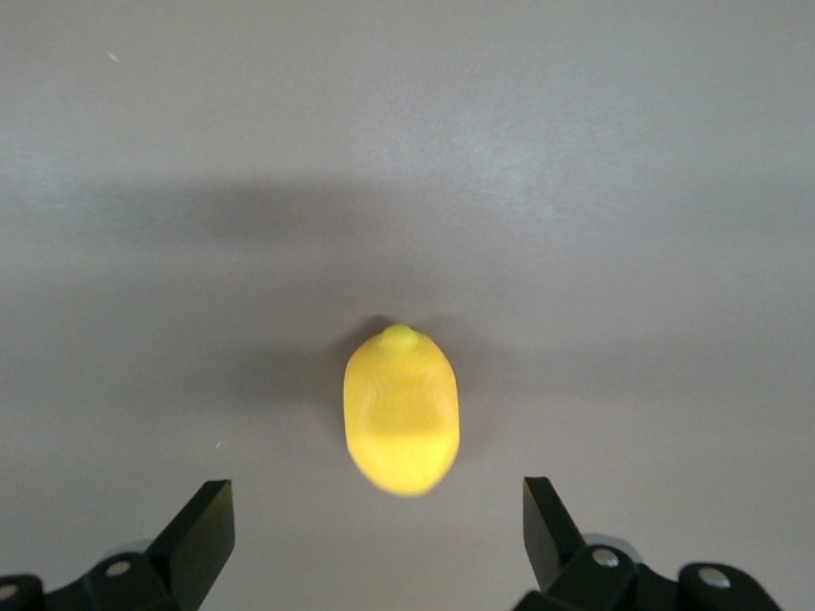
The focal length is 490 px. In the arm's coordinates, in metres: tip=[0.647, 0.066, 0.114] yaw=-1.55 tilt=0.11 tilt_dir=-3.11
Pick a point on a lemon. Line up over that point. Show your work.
Lemon: at (400, 395)
Going straight down, the gripper lands at: (385, 403)
Gap right in the picture ~ 0.007 m
Gap up in the picture ~ 0.004 m
Picture right, in the arm's axes = (cos(yaw), sin(yaw)) = (cos(-1.55), sin(-1.55)) = (0.021, -1.000)
Picture up, in the arm's axes = (-sin(yaw), cos(yaw)) = (1.000, 0.021)
Move = gap right * picture right + gap up * picture up = 0.007 * (0.021, -1.000) + 0.004 * (1.000, 0.021) = (0.004, -0.007) m
Target = tip + move = (0.647, 0.066) + (0.004, -0.007) = (0.651, 0.059) m
Length of the move = sqrt(0.004**2 + (-0.007)**2) = 0.008 m
Lined up before moving (within 0.02 m)? 0.008 < 0.02, so yes
